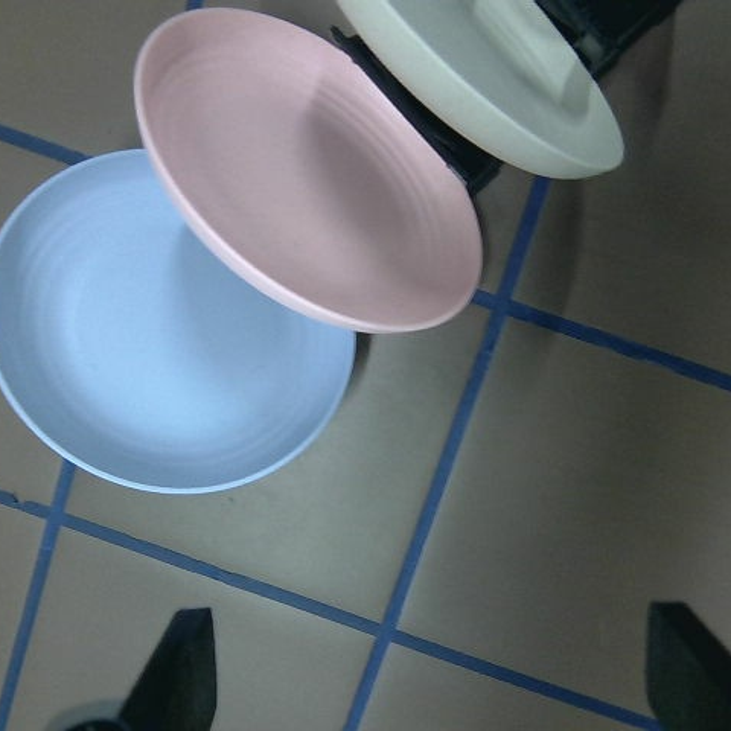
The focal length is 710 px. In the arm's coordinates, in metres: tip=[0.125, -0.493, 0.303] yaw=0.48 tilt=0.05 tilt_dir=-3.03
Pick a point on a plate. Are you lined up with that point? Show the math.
Plate: pixel (159, 372)
Spot straight below the gripper: (413, 409)
Gap right in the picture: about -0.154 m
Gap up in the picture: about 0.032 m
Picture right, in the arm's axes = (cos(yaw), sin(yaw)) = (cos(0.48), sin(0.48)) = (0.887, 0.462)
Picture up, in the arm's axes = (-sin(yaw), cos(yaw)) = (-0.462, 0.887)
Move = gap right * picture right + gap up * picture up = -0.154 * (0.887, 0.462) + 0.032 * (-0.462, 0.887) = (-0.151, -0.043) m
Goal = tip + move = (0.125, -0.493) + (-0.151, -0.043) = (-0.026, -0.536) m
Length of the move = sqrt((-0.151)^2 + (-0.043)^2) = 0.157 m
Lined up (within 0.02 m)? 0.157 >= 0.02, so no
